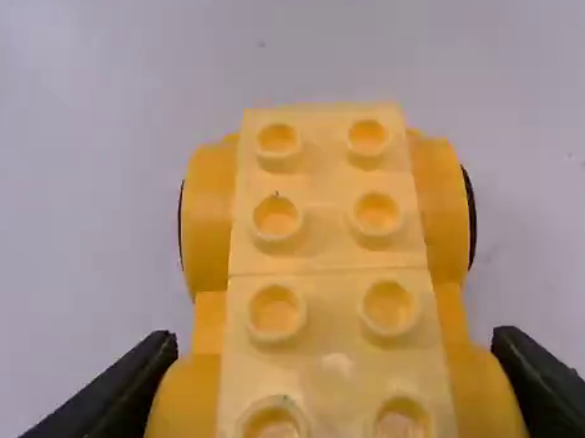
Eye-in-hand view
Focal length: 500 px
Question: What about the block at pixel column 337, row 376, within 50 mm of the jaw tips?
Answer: Yes

